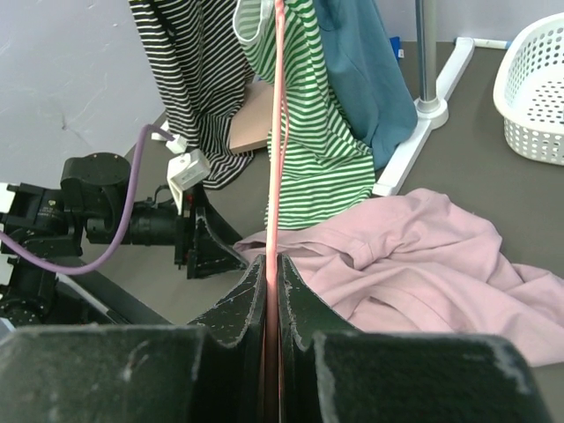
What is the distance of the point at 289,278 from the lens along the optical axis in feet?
0.368

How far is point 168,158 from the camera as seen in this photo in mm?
764

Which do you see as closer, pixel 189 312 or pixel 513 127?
pixel 513 127

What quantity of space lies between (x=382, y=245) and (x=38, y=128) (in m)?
0.752

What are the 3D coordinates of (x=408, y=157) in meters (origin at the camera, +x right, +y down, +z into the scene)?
(0.193, -0.087, 0.525)

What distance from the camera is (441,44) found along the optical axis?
0.674m

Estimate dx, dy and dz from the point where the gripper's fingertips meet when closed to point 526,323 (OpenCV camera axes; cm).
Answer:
(24.3, 8.7, 18.5)

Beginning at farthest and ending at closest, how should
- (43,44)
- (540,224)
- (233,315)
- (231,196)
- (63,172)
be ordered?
(43,44) → (231,196) → (540,224) → (63,172) → (233,315)

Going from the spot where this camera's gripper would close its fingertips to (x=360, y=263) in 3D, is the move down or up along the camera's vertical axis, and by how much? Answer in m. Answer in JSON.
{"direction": "down", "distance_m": 0.042}

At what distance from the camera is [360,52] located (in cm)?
41.1

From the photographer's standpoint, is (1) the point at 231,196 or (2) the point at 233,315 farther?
(1) the point at 231,196

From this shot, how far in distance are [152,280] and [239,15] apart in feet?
1.409

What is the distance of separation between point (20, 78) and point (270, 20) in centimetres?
60.1

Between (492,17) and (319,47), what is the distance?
422 mm

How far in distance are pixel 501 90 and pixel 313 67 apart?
0.844ft

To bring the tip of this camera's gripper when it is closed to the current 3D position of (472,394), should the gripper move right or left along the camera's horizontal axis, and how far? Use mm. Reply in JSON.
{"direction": "right", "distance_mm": 21}

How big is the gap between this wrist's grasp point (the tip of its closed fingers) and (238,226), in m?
0.442

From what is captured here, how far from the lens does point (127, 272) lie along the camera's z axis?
61.6 centimetres

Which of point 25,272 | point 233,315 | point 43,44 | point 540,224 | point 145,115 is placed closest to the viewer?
point 233,315

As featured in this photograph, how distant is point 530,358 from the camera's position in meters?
0.334

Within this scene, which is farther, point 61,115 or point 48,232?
point 61,115

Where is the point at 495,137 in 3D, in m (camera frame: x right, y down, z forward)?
(0.321, -0.115, 0.513)

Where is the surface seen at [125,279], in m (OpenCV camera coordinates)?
(-0.277, 0.116, 0.608)

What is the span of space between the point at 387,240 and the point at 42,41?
2.557 feet

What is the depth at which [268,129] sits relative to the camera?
24.97 inches

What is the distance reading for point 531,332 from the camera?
333mm

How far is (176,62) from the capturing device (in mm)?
546
